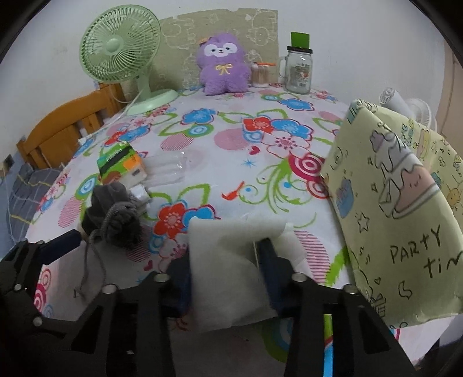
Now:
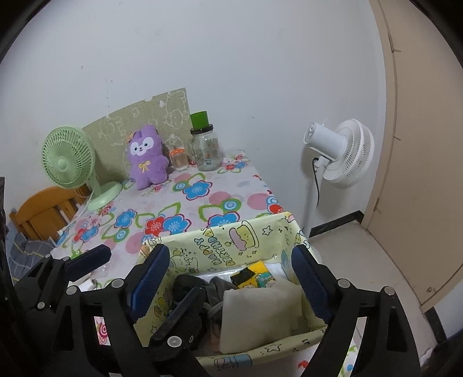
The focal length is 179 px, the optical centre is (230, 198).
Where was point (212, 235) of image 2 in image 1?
[412, 127]
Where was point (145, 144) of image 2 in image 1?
[227, 48]
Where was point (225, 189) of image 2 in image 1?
[331, 112]
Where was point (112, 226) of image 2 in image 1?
[177, 123]
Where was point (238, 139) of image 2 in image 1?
[319, 76]
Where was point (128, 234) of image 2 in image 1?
[213, 129]
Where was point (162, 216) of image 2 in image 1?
[265, 117]
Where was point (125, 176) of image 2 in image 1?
[180, 86]
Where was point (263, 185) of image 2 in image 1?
hidden
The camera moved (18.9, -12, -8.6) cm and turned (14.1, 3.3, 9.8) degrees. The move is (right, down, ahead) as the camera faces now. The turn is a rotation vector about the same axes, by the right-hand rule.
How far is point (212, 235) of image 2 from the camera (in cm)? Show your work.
In image 1: (412, 127)
Lens distortion: too large to triangulate
Depth ≈ 21.1 cm
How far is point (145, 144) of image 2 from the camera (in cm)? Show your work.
In image 1: (227, 48)
Lens distortion: too large to triangulate
Depth ≈ 52.7 cm
